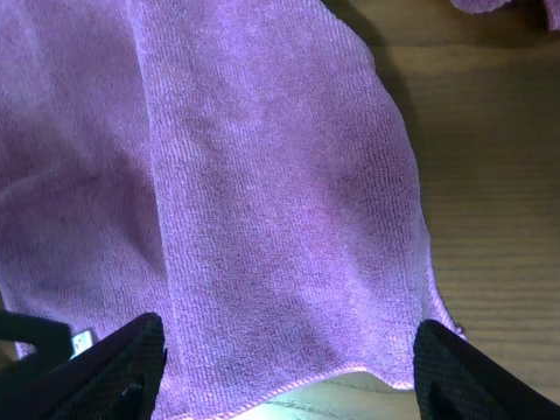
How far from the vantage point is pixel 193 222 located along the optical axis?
181 mm

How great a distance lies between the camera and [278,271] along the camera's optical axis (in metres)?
0.19

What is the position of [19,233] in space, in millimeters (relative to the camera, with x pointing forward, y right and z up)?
(223, -152, -14)

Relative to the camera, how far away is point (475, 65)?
20.0 cm

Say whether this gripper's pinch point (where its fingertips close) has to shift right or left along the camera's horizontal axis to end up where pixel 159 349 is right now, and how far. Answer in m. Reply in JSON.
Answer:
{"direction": "left", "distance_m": 0.033}

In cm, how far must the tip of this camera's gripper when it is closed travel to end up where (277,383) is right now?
9.9

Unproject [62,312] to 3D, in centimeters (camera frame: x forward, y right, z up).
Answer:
(21.4, -12.2, -5.7)

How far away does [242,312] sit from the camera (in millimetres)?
181

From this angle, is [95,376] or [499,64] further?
[499,64]

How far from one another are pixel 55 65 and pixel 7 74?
36 millimetres

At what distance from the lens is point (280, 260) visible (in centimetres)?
18.6

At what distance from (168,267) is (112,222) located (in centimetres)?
6.0

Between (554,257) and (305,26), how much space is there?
0.558ft

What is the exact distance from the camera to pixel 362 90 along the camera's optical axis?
172 mm

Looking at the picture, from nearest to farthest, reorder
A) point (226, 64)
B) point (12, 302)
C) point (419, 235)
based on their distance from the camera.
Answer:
point (419, 235) → point (226, 64) → point (12, 302)

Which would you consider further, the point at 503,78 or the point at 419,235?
the point at 503,78

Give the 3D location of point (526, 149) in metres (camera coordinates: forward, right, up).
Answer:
(0.193, 0.129, 0.031)

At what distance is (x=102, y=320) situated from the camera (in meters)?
0.21

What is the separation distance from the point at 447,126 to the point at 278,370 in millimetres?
153

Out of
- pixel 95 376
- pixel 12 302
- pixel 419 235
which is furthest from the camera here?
pixel 12 302

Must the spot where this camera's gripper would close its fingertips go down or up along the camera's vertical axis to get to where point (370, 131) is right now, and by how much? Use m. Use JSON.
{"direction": "up", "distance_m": 0.070}

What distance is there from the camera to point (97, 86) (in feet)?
0.73

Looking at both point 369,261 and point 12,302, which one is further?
point 12,302

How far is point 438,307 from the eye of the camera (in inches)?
7.38

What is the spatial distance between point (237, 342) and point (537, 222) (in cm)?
16.2

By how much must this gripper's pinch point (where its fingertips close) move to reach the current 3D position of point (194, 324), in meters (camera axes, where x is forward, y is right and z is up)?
(0.082, -0.042, -0.019)

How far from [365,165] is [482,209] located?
0.07m
